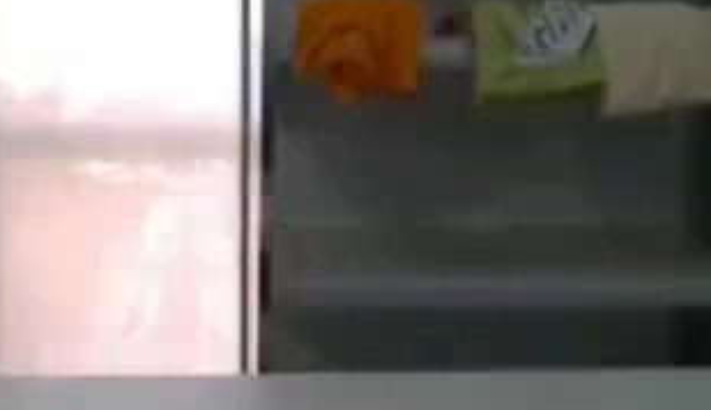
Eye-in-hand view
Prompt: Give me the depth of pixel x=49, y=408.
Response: The depth is 52.4 centimeters.

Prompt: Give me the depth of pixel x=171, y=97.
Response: The depth is 164.5 centimeters.

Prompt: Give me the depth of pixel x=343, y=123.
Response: The depth is 150.8 centimeters.

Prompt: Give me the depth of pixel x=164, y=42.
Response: The depth is 162.8 centimeters.

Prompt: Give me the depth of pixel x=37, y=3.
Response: The depth is 159.5 centimeters.

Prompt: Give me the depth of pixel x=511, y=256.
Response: The depth is 137.3 centimeters.

